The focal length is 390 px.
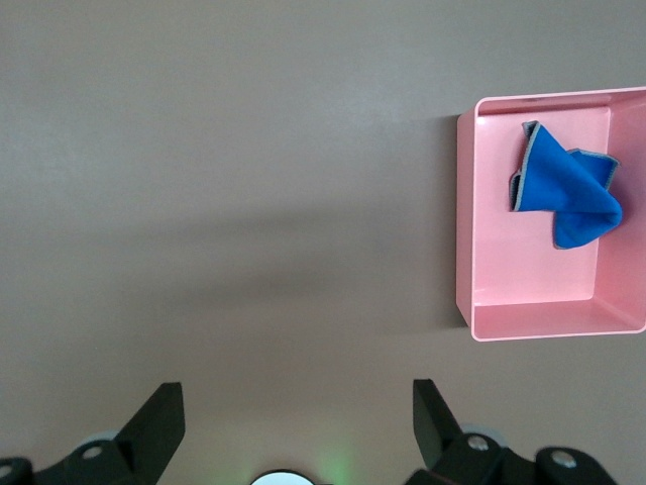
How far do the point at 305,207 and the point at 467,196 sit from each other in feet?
0.774

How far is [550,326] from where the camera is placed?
55.3cm

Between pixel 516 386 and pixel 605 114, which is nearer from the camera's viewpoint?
pixel 605 114

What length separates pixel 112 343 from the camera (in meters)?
0.661

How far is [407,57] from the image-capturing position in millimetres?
552

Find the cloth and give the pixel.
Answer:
[564, 186]

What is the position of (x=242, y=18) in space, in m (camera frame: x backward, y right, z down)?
(-0.546, -0.116, -0.317)

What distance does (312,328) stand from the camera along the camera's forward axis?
0.648m

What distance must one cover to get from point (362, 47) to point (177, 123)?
293mm

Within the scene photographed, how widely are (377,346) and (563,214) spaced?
352 mm

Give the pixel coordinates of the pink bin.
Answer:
(463, 254)

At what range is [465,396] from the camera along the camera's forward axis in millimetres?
670

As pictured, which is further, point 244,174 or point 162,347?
point 162,347

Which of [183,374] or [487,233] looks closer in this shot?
[487,233]

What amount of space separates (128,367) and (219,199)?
33.9 cm

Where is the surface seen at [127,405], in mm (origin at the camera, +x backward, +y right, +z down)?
(-687, -351, 287)

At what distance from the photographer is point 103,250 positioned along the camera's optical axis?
62.5 centimetres

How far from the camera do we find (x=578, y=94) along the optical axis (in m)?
0.470

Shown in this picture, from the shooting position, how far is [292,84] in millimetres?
564
